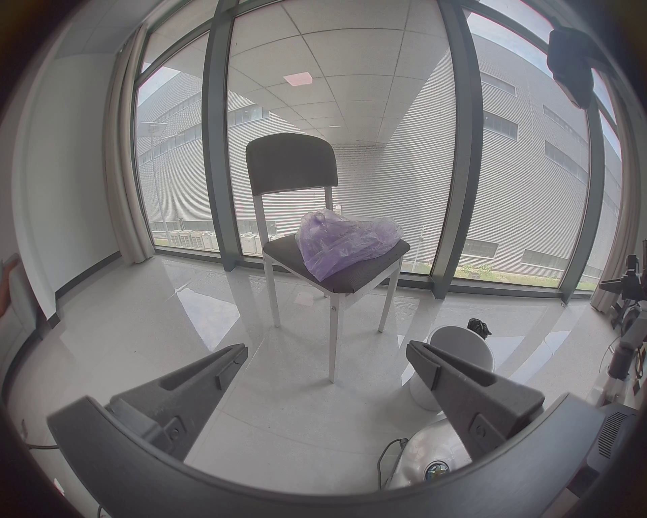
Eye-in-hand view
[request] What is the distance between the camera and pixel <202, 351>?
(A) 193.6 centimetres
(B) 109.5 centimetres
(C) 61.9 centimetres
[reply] (C) 61.9 centimetres
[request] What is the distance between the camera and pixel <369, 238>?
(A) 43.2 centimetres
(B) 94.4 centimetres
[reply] (A) 43.2 centimetres
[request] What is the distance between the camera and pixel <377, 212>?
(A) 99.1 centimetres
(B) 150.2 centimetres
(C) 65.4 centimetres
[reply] (A) 99.1 centimetres
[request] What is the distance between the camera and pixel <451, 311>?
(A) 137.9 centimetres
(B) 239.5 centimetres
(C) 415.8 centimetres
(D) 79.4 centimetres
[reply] (D) 79.4 centimetres
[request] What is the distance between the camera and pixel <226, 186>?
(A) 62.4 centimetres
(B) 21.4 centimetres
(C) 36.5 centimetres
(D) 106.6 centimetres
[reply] (D) 106.6 centimetres
